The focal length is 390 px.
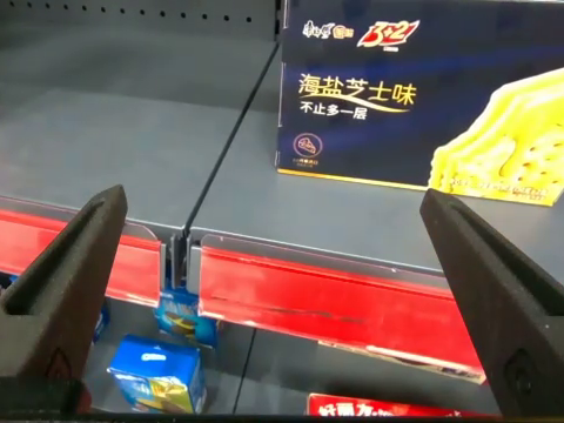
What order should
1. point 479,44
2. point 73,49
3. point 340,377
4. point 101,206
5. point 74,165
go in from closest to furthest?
point 101,206
point 479,44
point 74,165
point 73,49
point 340,377

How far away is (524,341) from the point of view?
8.0cm

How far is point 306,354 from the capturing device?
0.59m

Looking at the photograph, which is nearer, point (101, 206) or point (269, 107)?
point (101, 206)

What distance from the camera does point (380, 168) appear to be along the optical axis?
0.24 metres

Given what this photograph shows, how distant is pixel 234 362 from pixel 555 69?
52.5 centimetres

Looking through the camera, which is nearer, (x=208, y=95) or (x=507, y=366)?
(x=507, y=366)

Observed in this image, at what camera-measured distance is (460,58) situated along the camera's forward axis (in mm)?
189

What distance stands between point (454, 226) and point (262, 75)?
285mm

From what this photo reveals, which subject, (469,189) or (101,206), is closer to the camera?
(101,206)

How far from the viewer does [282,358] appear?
0.58 meters

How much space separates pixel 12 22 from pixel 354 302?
0.50m

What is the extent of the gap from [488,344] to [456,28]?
147 mm

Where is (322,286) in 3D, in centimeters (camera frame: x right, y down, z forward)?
(2.0, 3.8, 20.2)

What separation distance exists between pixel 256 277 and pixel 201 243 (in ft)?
0.12

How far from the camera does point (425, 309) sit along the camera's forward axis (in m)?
0.20

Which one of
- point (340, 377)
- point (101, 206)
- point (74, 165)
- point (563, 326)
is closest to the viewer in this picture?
point (563, 326)

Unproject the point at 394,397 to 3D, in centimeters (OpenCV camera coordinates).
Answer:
(15.6, 26.2, 55.4)

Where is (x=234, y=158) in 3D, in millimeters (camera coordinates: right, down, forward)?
(-33, -37, 261)

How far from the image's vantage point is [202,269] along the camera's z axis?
0.21 meters

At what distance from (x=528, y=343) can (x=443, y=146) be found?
0.16m

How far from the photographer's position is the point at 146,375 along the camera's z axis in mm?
431

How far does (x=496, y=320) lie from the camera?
0.293 ft
